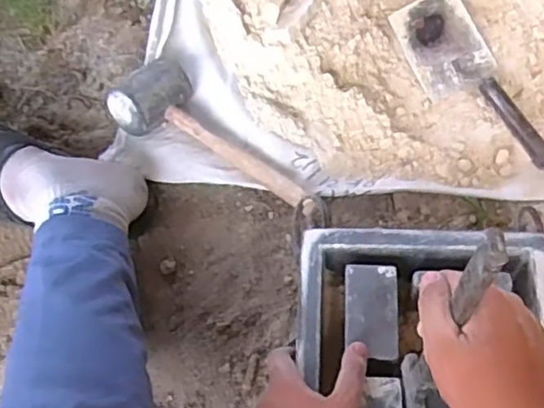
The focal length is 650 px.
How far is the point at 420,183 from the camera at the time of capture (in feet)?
2.58

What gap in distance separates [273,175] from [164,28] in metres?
0.30

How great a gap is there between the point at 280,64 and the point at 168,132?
17.5 centimetres

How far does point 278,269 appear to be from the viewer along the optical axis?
76.2cm

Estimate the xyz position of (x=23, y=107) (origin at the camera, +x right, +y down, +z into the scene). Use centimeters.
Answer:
(-33.3, -12.9, 89.7)

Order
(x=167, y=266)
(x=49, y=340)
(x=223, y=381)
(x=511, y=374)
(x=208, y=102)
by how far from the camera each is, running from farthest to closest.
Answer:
(x=208, y=102), (x=167, y=266), (x=223, y=381), (x=49, y=340), (x=511, y=374)

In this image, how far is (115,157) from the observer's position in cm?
82.3

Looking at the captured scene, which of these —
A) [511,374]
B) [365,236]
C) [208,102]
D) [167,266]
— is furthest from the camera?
[208,102]

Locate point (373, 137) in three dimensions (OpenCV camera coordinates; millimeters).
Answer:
(130, -84, 829)

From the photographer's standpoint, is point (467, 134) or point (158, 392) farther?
point (467, 134)

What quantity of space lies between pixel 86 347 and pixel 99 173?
24.3 cm

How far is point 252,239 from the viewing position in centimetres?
78.7

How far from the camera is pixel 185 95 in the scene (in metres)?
0.85

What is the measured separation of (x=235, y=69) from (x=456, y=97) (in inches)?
11.75

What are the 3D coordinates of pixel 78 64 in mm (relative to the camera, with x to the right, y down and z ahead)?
(-270, -194, 934)

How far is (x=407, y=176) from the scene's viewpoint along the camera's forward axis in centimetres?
80.0

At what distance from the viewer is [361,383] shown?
21.62 inches

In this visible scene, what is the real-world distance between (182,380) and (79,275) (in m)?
0.18

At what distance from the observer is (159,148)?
0.83m

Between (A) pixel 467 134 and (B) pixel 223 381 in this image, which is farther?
(A) pixel 467 134

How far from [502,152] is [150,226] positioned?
0.45 meters

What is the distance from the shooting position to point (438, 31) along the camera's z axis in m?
0.88

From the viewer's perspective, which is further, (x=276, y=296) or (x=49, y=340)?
(x=276, y=296)
